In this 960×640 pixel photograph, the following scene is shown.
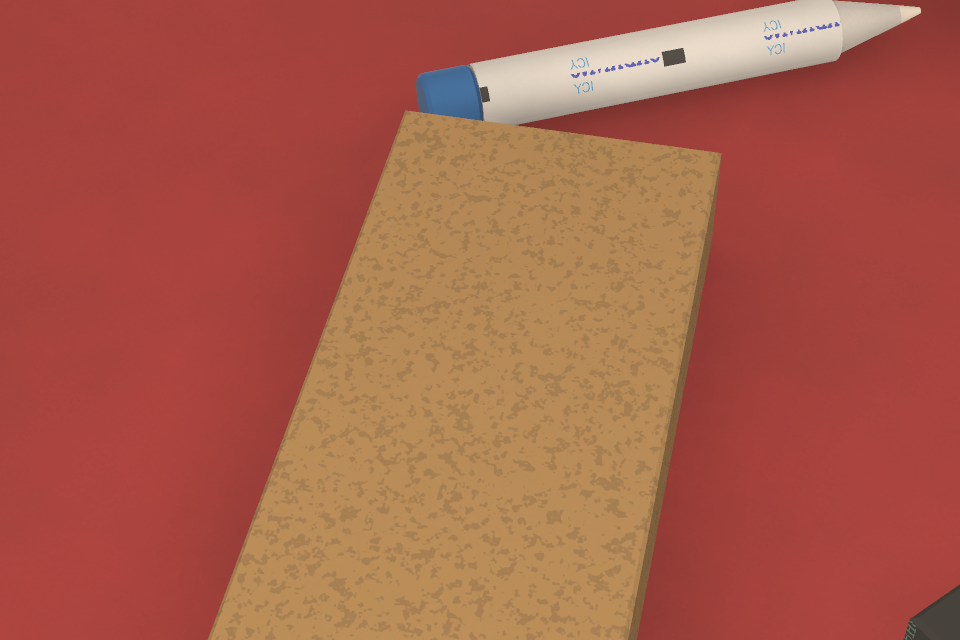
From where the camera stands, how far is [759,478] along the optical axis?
1.209 ft

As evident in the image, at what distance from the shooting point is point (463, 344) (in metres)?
0.354

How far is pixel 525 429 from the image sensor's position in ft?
1.114

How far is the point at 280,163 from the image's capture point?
435 mm

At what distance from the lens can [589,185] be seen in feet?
1.260

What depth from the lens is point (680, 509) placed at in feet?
1.193

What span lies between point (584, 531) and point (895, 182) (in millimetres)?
150

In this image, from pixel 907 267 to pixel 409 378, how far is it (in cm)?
13.0

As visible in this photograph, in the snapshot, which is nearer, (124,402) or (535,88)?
(124,402)

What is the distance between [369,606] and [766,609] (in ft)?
0.276

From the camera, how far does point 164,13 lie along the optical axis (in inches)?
18.72

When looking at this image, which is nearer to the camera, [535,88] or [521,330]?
[521,330]

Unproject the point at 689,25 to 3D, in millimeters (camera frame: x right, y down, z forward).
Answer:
(53, -74, 441)

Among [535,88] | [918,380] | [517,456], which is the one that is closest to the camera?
[517,456]

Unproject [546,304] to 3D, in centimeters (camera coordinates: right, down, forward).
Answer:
(1.4, -0.3, 36.1)

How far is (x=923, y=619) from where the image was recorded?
25.5cm

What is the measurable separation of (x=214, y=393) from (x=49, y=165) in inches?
3.50
